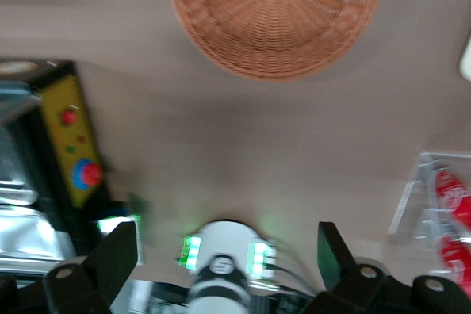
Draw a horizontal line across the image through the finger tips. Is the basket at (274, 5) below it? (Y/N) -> N
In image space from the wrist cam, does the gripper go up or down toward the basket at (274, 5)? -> up
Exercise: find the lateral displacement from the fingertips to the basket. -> right: 48 millimetres
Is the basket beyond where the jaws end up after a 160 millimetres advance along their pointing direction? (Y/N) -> Y
